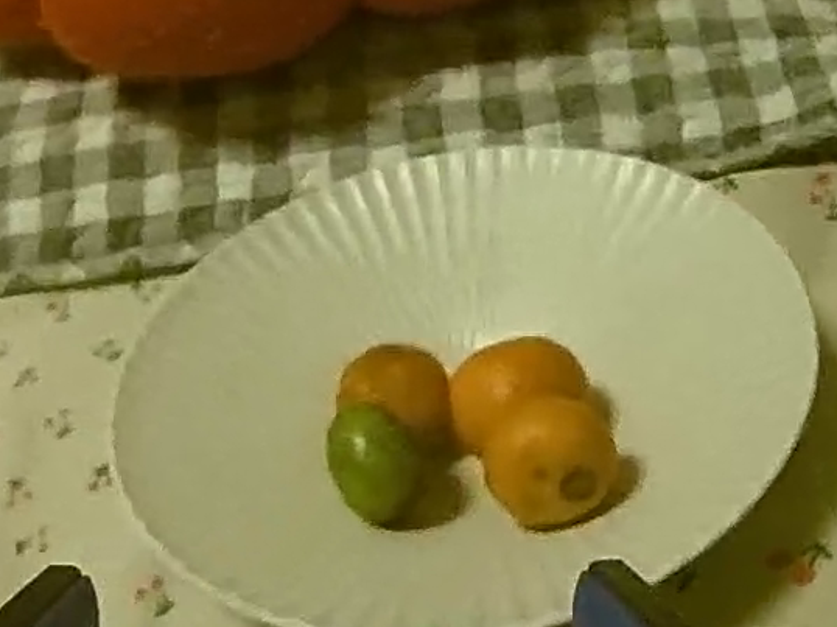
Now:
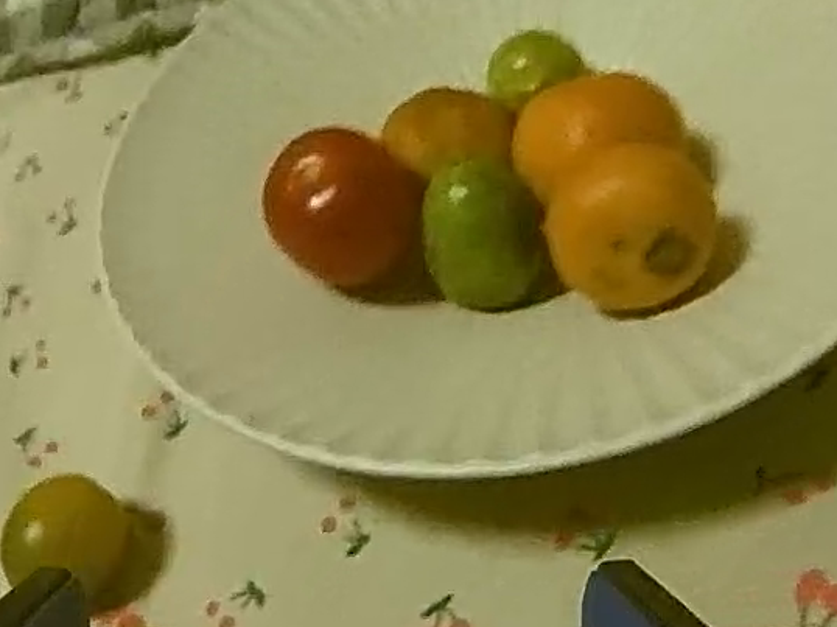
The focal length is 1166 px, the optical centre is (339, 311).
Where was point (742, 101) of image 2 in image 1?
[637, 361]
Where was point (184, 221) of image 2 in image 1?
[179, 438]
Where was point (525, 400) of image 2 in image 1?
[461, 592]
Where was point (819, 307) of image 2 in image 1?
[689, 524]
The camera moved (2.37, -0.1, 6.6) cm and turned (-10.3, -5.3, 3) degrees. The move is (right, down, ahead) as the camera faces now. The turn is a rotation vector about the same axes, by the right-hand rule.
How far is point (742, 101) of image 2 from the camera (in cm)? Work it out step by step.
In image 1: (637, 361)
Lens distortion: too large to triangulate
Depth by eye ≈ 27.6 cm
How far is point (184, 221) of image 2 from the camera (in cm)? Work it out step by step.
In image 1: (179, 438)
Lens distortion: small
Corrected for the turn = (179, 438) rotated by (10.3, 5.3, -3) degrees = (290, 233)
Parallax in x = 290 - 184 = 106 px
Pixels from centre = 290 - 339 = -49 px
Depth = (focal length * move right - pixels from centre * move ahead) / parallax = (1166 * 2.37 - (-49) * 6.6) / 106 = (2763.42 - (-323.4)) / 106 = 3086.82 / 106 = 29.1 cm
